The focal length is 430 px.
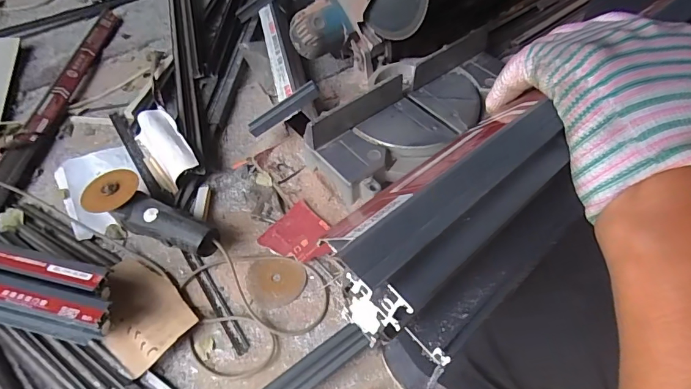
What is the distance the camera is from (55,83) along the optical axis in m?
1.056

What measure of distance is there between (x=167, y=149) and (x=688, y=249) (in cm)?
87.3

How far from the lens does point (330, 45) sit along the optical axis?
2.967ft

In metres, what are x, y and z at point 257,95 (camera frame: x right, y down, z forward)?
(-0.217, -0.243, 1.059)

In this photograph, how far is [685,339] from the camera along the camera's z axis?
17.9 centimetres

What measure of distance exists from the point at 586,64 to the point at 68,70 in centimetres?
124.3

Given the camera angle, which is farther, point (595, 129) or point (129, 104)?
point (129, 104)

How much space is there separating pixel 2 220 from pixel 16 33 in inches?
26.38

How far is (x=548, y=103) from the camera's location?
8.50 inches

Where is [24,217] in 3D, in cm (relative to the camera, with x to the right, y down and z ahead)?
(-61.3, 4.3, 83.5)

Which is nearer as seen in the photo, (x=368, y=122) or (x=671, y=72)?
(x=671, y=72)

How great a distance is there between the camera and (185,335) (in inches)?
27.36

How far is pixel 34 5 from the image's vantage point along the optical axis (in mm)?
1312

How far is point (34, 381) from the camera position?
66.1 cm

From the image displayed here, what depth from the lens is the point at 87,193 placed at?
79.7cm

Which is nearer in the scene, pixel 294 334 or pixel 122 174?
pixel 294 334

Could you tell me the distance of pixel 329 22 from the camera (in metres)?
0.867

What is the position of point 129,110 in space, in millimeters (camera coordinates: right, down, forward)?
(-503, -196, 1012)

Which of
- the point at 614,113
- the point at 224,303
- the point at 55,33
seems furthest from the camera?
the point at 55,33

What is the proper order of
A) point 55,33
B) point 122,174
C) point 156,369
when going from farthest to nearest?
point 55,33 → point 122,174 → point 156,369

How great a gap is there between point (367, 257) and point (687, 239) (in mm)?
143

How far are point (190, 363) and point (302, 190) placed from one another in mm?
356

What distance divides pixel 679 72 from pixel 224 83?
996 mm
